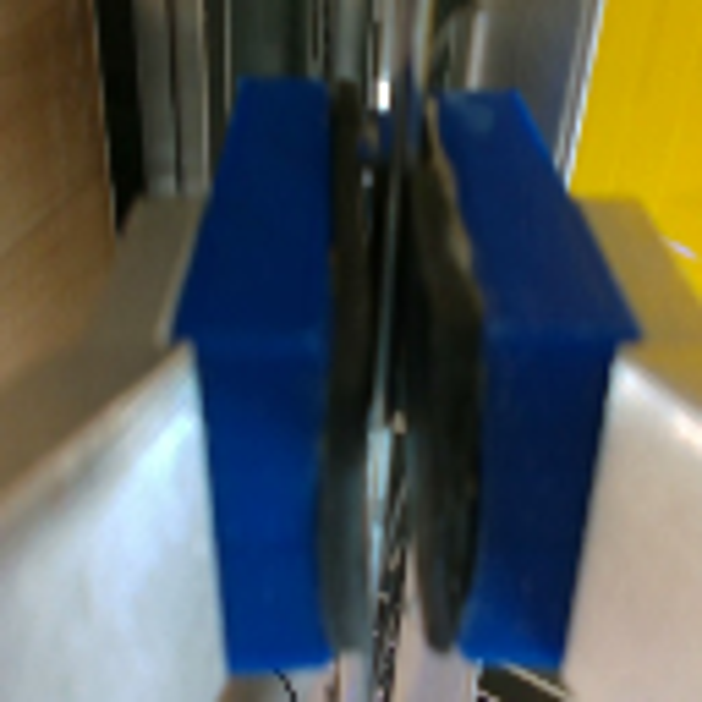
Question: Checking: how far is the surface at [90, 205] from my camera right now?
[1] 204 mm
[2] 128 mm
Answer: [1]

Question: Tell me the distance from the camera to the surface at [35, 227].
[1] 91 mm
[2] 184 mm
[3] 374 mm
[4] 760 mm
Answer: [2]

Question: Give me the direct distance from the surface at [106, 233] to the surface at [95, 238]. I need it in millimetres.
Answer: 5 mm

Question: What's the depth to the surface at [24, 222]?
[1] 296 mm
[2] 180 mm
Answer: [2]

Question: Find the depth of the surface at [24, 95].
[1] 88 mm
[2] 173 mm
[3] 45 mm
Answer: [2]

